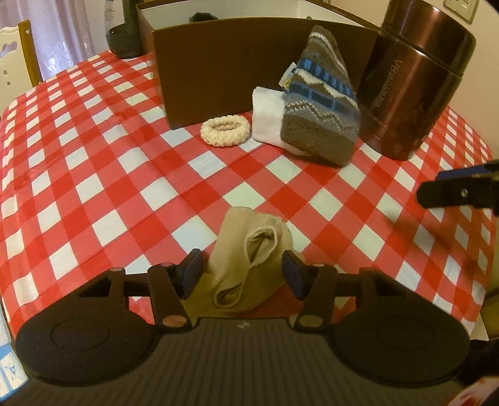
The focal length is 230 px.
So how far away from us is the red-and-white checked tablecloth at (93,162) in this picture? Maybe 21.3 cm.
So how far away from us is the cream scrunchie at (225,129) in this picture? Maybe 24.7 cm.
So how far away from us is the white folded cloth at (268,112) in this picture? Maybe 22.5 cm.
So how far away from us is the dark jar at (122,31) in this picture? Maybe 31.4 cm.
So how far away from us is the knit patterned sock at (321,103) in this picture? Maybe 20.3 cm.
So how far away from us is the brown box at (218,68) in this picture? Maybe 20.7 cm.
